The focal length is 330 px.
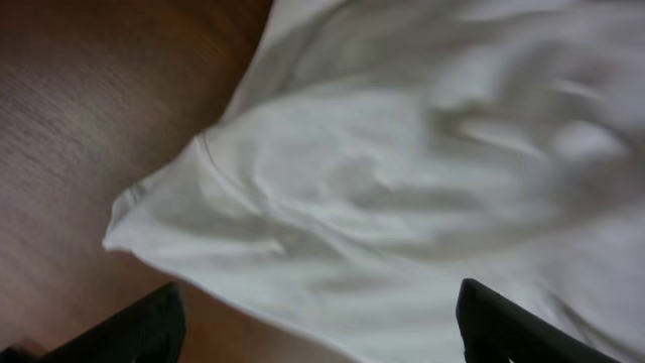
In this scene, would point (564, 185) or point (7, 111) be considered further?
point (7, 111)

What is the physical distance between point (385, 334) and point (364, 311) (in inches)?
0.95

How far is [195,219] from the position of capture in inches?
8.40

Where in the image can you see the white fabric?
[403, 171]

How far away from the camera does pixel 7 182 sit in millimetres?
221

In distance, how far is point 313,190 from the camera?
0.197m

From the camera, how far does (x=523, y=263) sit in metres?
0.198

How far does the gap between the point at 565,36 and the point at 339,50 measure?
11.0cm

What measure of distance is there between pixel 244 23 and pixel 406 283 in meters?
0.181

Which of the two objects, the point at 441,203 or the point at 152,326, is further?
the point at 441,203

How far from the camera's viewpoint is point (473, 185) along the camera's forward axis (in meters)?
0.186

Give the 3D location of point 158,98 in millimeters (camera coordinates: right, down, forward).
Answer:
(-97, -49, 190)

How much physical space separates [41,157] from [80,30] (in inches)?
3.50

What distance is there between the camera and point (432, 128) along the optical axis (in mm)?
178

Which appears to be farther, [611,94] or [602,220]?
[602,220]

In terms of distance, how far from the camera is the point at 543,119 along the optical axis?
0.170m

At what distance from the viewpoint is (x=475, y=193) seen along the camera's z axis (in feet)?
0.613

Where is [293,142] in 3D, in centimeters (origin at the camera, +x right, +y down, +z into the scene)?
(-1.8, -2.3, 18.9)
